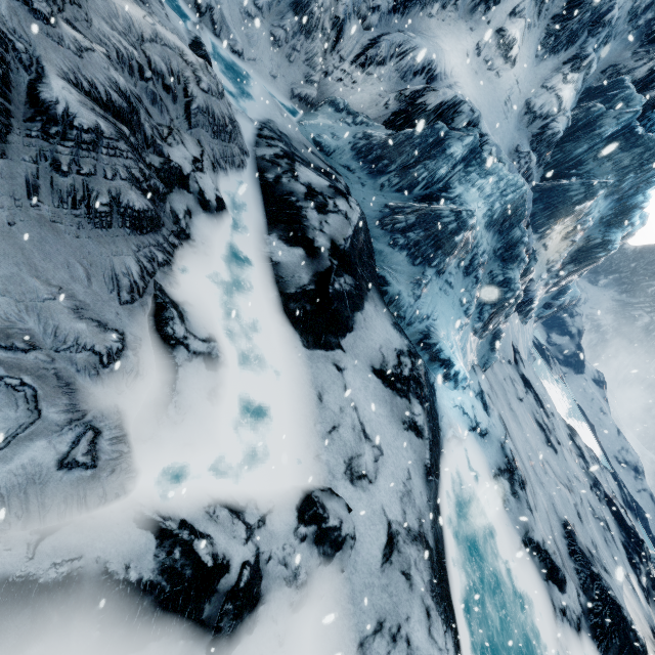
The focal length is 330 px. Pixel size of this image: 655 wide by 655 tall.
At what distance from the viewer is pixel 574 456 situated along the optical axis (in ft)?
71.7

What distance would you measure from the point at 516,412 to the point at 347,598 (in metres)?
14.7

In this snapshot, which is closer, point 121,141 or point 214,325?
point 121,141

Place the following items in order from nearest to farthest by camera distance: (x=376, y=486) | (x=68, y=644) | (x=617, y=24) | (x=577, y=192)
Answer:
(x=68, y=644)
(x=376, y=486)
(x=577, y=192)
(x=617, y=24)

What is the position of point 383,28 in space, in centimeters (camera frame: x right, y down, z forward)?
(248, -1329, 1454)

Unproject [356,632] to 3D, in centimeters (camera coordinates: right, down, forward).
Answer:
(41, 431, 462)

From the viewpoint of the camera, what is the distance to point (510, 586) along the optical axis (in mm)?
8883

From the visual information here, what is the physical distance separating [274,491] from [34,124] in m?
5.40

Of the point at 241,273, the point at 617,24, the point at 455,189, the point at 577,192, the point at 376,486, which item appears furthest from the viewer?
the point at 617,24

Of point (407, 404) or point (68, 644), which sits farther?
point (407, 404)

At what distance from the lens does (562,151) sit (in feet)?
77.5

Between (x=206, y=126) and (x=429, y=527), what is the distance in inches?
376

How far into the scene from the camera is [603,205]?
2488 cm

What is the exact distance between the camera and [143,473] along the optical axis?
381 cm

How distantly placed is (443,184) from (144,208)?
11746mm

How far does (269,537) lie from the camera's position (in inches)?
169

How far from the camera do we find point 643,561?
1975 centimetres

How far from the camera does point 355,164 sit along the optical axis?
12.9 m

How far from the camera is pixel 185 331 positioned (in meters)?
4.67

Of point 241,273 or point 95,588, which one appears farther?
point 241,273

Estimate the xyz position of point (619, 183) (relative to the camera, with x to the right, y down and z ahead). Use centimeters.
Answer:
(2122, -1044, 2378)

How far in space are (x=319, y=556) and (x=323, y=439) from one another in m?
1.71

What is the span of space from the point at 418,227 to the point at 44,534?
458 inches
